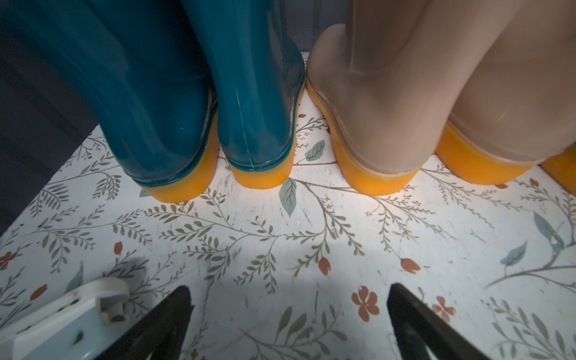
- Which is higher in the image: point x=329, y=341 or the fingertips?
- The fingertips are higher in the image.
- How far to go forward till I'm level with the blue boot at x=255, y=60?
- I'd say 47 millimeters.
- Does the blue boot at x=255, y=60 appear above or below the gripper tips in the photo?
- The blue boot at x=255, y=60 appears above the gripper tips in the photo.
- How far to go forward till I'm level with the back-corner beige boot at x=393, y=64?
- I'd say 53 millimeters.
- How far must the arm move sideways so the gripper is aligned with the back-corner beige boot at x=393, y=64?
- Around 53 millimeters to the right.
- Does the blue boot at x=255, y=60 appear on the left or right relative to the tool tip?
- Going by the photo, left.
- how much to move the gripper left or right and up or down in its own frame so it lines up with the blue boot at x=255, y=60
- Move 16 millimeters to the left and 92 millimeters up.
